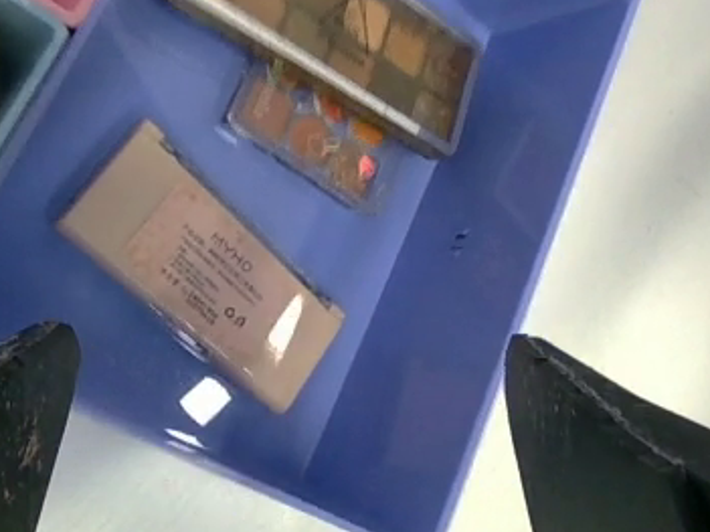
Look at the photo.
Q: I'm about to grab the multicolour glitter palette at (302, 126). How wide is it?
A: about 3.1 centimeters
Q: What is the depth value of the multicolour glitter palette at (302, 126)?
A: about 28.8 centimeters
